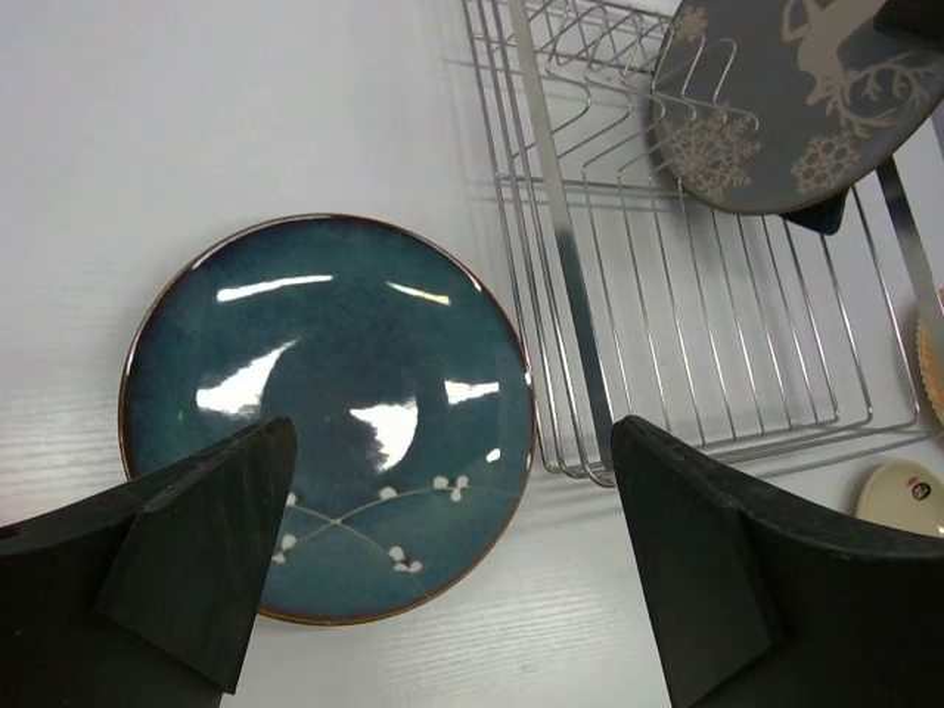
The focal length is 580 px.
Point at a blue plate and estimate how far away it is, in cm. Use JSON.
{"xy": [342, 325], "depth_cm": 32.4}
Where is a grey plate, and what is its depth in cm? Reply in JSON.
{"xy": [820, 96], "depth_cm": 35.7}
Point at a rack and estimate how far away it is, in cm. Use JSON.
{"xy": [745, 332], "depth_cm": 46.7}
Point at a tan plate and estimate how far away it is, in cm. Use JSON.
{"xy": [903, 497], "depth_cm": 50.1}
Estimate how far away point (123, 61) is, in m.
0.314
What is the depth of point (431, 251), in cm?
33.8
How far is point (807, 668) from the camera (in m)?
0.067
